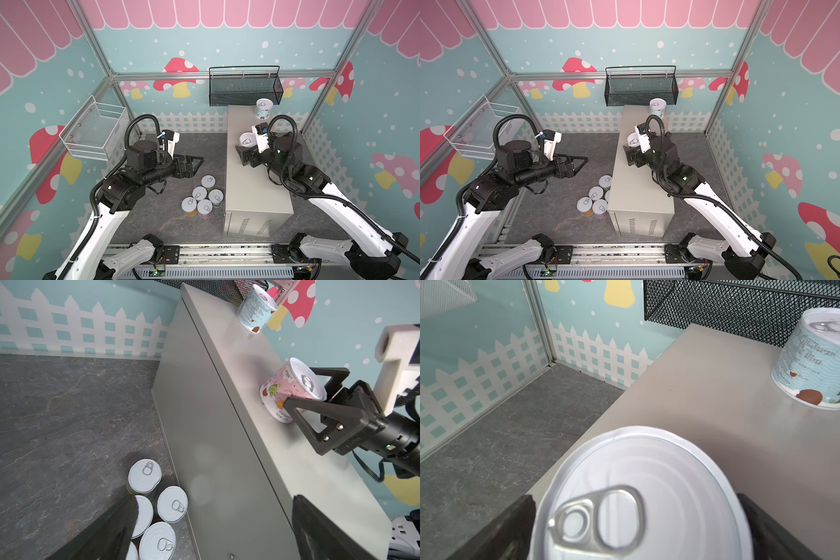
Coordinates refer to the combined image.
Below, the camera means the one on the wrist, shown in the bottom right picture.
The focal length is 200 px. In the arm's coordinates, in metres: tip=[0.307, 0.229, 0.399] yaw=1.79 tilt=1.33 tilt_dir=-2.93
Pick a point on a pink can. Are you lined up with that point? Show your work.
Pink can: at (640, 502)
Going straight down, the gripper lands at: (631, 508)
Error right in the picture ≈ 0.003 m
Error up in the picture ≈ -0.006 m, ignoring height (the point only appears above the landing spot because of the viewpoint)
Picture right, in the arm's axes = (cos(yaw), sin(yaw)) = (cos(1.79), sin(1.79)) = (-0.217, 0.976)
Picture up, in the arm's axes = (-sin(yaw), cos(yaw)) = (-0.976, -0.217)
Move = error right * picture right + error up * picture up = 0.003 * (-0.217, 0.976) + (-0.006) * (-0.976, -0.217) = (0.005, 0.004) m
New position = tip + move = (0.307, 0.229) + (0.005, 0.004) = (0.312, 0.233) m
Distance to move = sqrt(0.005^2 + 0.004^2) = 0.006 m
Lined up (within 0.02 m)? 0.006 < 0.02, so yes
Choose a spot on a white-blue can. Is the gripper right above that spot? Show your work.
White-blue can: at (836, 358)
Going straight down, the gripper lands at: (631, 508)
Error right in the picture ≈ 0.169 m
Error up in the picture ≈ 0.102 m
Picture right, in the arm's axes = (cos(yaw), sin(yaw)) = (cos(1.79), sin(1.79)) = (-0.217, 0.976)
Picture up, in the arm's axes = (-sin(yaw), cos(yaw)) = (-0.976, -0.217)
Move = error right * picture right + error up * picture up = 0.169 * (-0.217, 0.976) + 0.102 * (-0.976, -0.217) = (-0.136, 0.143) m
New position = tip + move = (0.307, 0.229) + (-0.136, 0.143) = (0.171, 0.372) m
Distance to move = sqrt((-0.136)^2 + 0.143^2) = 0.197 m
Lined up (within 0.02 m)? 0.197 >= 0.02, so no
